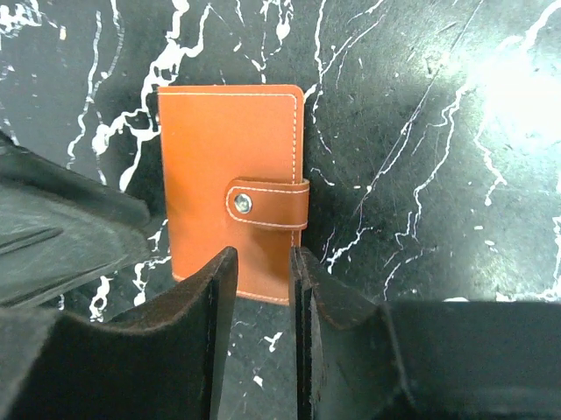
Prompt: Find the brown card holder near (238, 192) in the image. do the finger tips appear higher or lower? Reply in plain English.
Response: In the image, the finger tips appear lower than the brown card holder near (238, 192).

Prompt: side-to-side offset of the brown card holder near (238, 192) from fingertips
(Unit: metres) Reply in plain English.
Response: Laterally, the brown card holder lies away from the gripper tips by 0.011 m left.

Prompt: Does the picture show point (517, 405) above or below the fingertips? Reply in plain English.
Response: In the picture, point (517, 405) is below the fingertips.

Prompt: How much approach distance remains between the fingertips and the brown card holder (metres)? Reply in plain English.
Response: Projected onto the approach axis, the distance from the fingertips to the brown card holder comes to 0.027 m.

